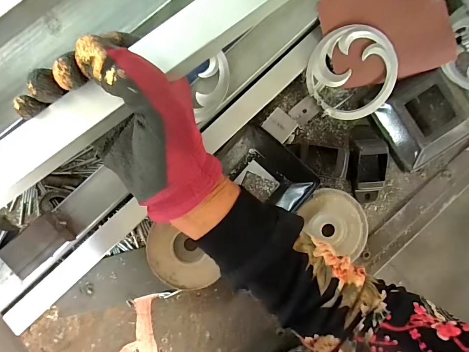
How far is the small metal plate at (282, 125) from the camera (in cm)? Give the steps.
Opposite edges: (268, 116), (291, 135)
Physical size ~ 3.4 cm
Size in the image = sqrt((291 - 268)**2 + (135 - 116)**2) = 30 px
Focal length ~ 320 px
Depth = focal length * physical size / size in the image = 320 * 3.4 / 30 = 36.3 cm
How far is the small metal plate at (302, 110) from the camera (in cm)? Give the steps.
Opposite edges: (293, 119), (315, 101)
Physical size ~ 3.5 cm
Size in the image = sqrt((315 - 293)**2 + (119 - 101)**2) = 28 px
Depth = focal length * physical size / size in the image = 320 * 3.5 / 28 = 40.0 cm
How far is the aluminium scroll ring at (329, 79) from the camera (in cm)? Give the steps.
Opposite edges: (352, 24), (352, 119)
Physical size ~ 11.0 cm
Size in the image = 119 - 24 = 95 px
Depth = focal length * physical size / size in the image = 320 * 11.0 / 95 = 37.1 cm
